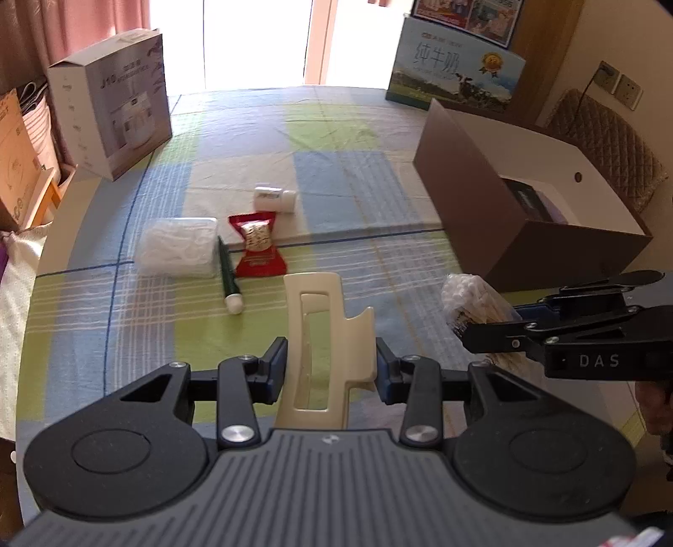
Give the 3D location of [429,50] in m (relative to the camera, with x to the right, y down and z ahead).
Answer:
(0.199, -0.436, 0.495)

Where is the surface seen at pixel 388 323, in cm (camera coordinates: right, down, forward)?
(5.4, 5.2, 28.6)

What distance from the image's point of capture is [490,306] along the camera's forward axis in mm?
194

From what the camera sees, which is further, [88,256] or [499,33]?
[499,33]

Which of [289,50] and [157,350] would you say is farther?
[289,50]

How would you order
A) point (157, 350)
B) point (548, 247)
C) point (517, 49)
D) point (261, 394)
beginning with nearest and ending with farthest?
point (261, 394)
point (157, 350)
point (548, 247)
point (517, 49)

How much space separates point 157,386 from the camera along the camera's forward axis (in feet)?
0.267

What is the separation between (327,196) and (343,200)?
2.1 centimetres

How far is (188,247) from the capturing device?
0.280 meters

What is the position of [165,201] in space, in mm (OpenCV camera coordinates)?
(-201, -81, 341)

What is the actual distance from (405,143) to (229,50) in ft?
4.352

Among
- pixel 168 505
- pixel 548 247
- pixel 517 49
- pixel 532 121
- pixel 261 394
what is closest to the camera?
pixel 168 505

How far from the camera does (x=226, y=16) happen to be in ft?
3.579

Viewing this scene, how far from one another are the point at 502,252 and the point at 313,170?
264mm

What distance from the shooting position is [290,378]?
12.8 centimetres

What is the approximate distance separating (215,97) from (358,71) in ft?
4.221

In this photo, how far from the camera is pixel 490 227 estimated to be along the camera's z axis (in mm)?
281

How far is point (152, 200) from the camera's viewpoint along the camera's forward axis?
13.39 inches

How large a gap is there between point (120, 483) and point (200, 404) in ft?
0.652

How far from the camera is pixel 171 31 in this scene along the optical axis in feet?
3.327

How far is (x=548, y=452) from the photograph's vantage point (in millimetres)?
45

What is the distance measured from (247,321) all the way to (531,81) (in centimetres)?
103.4

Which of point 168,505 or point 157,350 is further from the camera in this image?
point 157,350
